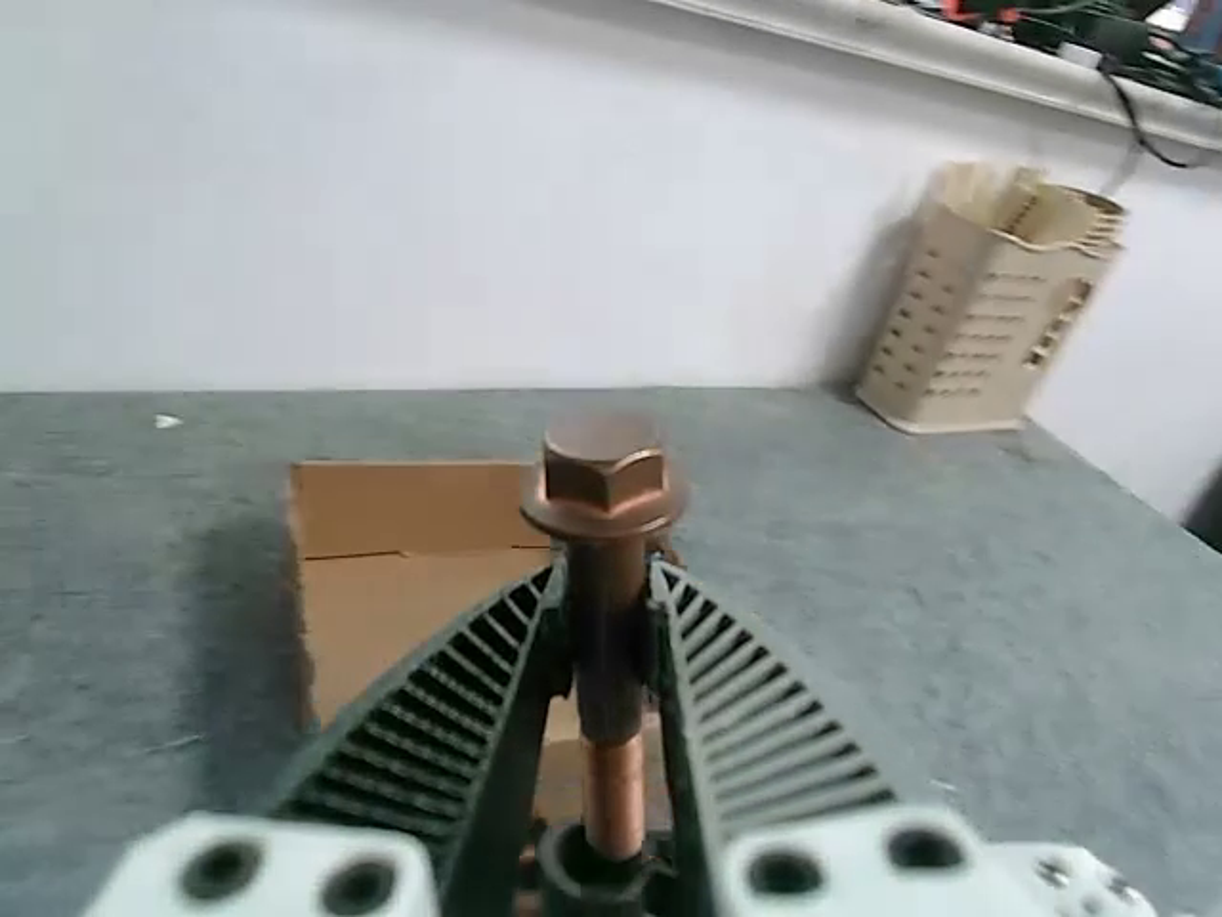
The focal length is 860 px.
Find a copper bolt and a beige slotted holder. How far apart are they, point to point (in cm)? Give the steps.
Copper bolt: pixel (606, 488), depth ≈ 10.8 cm
Beige slotted holder: pixel (984, 295), depth ≈ 63.5 cm
Difference across the image ≈ 30.1 cm
Depth difference = 63.5 - 10.8 = 52.7 cm
Straight-line distance = √(difference across the image² + depth difference²) = √(30.1² + 52.7²) = 60.7 cm
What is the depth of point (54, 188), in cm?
39.3
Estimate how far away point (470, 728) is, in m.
0.097
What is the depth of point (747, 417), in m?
0.630
